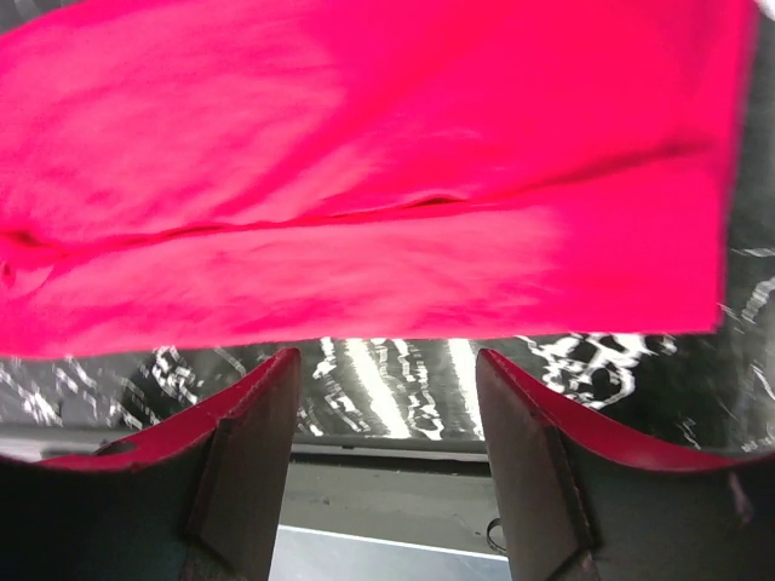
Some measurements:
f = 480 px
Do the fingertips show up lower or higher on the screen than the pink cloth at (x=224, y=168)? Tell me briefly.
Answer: The fingertips are lower in the frame.
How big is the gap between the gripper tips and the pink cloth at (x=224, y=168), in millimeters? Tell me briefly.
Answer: The gap from the gripper tips to the pink cloth at (x=224, y=168) is around 161 mm.
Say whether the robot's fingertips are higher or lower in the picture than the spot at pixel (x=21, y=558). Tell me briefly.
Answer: In the picture, the robot's fingertips appear higher than the spot at pixel (x=21, y=558).
